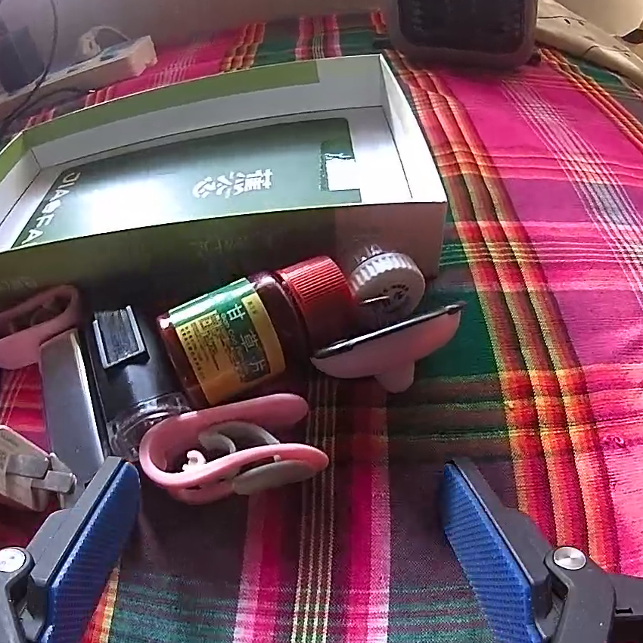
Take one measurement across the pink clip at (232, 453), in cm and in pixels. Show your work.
Real size ~ 2.5 cm
Opposite edges: (222, 406), (241, 493)
Apparent size = sqrt((241 - 222)**2 + (493 - 406)**2) = 89 px
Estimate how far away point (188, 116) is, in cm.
26.0
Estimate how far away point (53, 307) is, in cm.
17.2
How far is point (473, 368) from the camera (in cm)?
14.0
